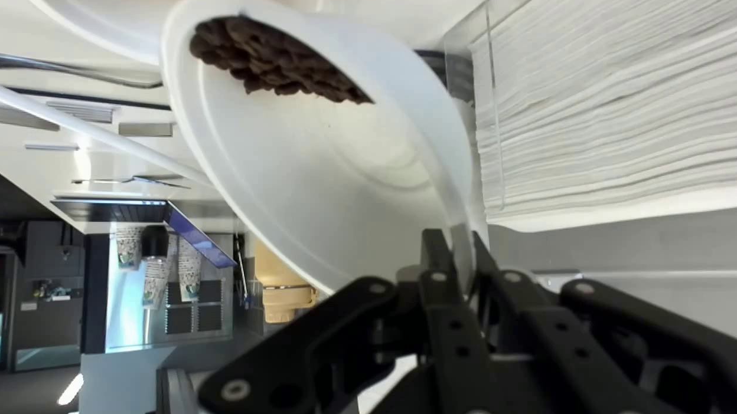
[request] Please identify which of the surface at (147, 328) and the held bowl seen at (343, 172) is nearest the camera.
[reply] The held bowl seen at (343, 172).
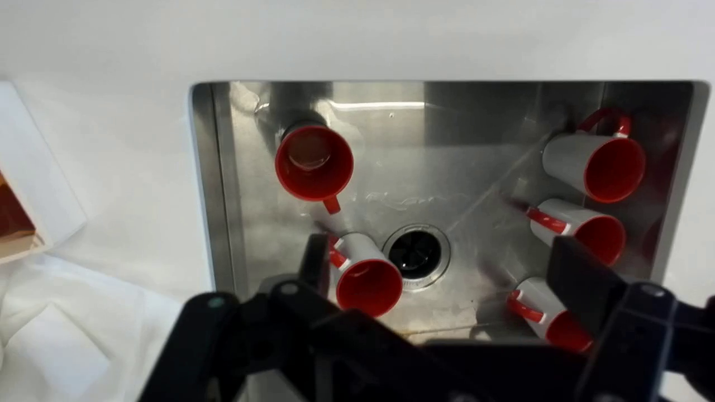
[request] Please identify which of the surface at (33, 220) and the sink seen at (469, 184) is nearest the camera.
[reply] The surface at (33, 220).
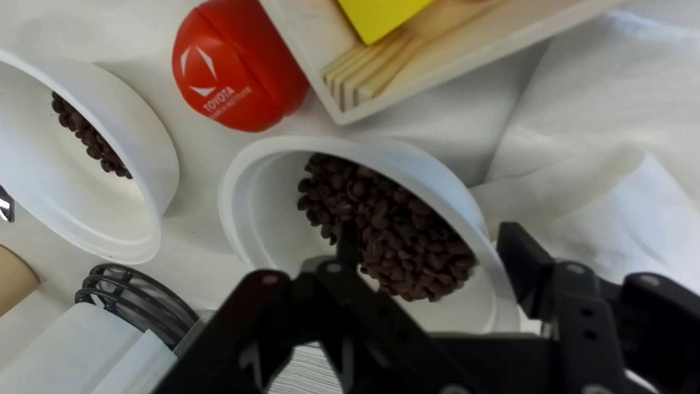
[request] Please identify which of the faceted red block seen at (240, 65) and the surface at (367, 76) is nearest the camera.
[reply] The surface at (367, 76).
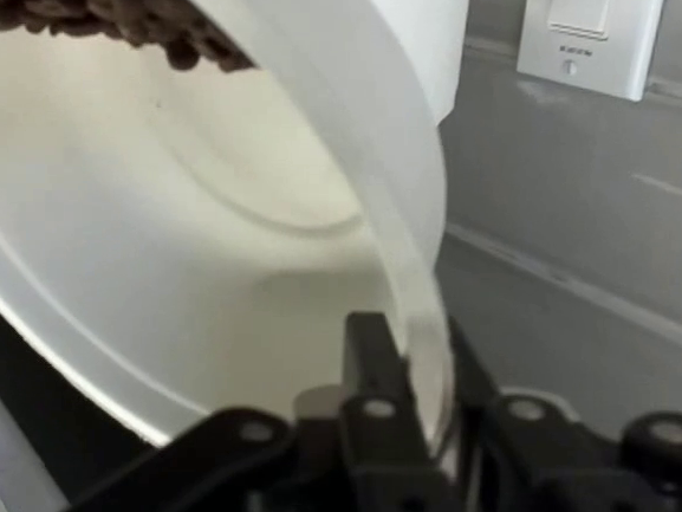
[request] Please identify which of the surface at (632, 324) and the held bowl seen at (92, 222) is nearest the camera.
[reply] The held bowl seen at (92, 222).
